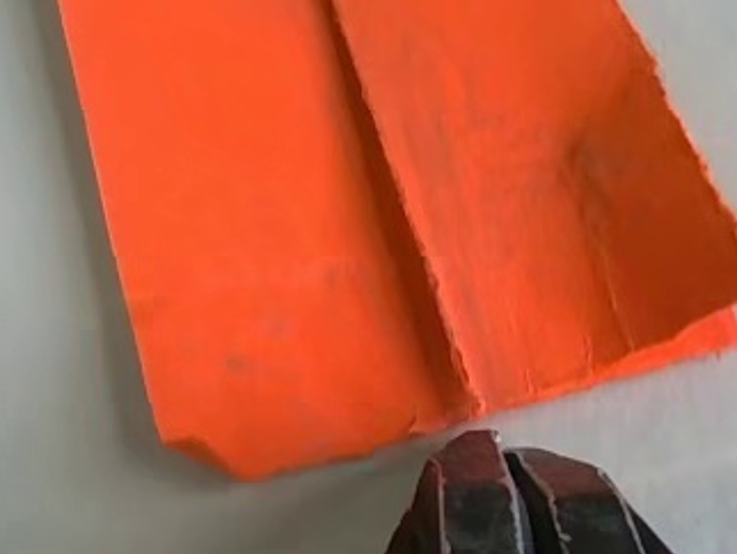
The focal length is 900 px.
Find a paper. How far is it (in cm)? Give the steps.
Position in the image: (408, 193)
Endpoints: (99, 182), (631, 28)
Size in pixels = sqrt((631 - 99)^2 + (182 - 28)^2) = 554 px
Real size ≈ 7.2 cm
Depth = focal length * real size / size in pixels = 900 * 7.2 / 554 = 11.7 cm
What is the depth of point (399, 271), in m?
0.111
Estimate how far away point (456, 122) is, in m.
0.117
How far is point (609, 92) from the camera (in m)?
0.117
